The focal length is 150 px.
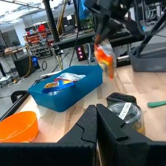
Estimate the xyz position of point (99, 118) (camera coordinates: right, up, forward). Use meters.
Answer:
(0.009, -0.020, 0.084)

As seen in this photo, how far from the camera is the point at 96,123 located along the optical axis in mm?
77

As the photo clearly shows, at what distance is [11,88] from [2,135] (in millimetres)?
3677

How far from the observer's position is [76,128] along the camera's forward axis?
0.069 m

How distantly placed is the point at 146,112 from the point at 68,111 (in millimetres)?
225

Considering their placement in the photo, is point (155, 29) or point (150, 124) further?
point (155, 29)

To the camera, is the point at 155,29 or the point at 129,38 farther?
the point at 129,38

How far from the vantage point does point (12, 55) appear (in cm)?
449.7

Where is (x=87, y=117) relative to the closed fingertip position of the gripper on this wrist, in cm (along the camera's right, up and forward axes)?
(-0.6, 0.1, -2.9)

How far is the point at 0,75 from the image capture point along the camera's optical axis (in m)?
4.626

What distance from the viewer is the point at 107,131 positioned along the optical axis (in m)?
0.070

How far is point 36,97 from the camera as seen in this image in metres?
0.534

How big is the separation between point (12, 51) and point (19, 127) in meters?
4.403

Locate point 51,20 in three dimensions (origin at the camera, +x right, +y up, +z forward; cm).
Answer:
(-25.2, 50.5, 120.6)

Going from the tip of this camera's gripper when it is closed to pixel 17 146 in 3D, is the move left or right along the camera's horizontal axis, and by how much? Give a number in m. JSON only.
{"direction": "left", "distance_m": 0.024}

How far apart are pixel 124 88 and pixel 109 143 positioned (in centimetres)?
46.9

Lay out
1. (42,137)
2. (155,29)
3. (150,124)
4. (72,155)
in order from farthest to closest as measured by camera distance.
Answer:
(155,29), (42,137), (150,124), (72,155)

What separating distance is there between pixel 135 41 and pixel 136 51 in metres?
0.504

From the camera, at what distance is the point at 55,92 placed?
503 millimetres

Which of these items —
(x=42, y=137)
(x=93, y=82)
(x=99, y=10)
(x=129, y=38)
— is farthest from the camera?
(x=129, y=38)

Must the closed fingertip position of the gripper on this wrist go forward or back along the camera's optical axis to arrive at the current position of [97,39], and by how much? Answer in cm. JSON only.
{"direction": "forward", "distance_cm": 33.3}

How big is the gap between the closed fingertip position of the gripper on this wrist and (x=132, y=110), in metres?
0.123

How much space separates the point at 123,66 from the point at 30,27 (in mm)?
4708

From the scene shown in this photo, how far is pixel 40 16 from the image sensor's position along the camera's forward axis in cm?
466.6

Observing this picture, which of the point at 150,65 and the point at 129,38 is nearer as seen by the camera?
the point at 150,65

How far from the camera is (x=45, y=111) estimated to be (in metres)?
0.504

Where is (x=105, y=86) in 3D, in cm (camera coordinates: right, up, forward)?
(8.7, -1.3, 57.2)
